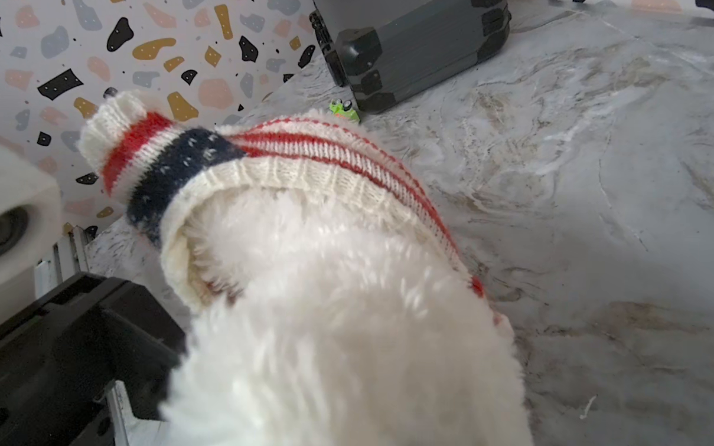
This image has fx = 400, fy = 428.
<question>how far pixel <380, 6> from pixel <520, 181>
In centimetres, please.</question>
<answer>about 28.2 cm</answer>
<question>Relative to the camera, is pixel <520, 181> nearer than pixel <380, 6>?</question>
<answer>yes</answer>
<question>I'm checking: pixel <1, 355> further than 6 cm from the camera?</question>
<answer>yes</answer>
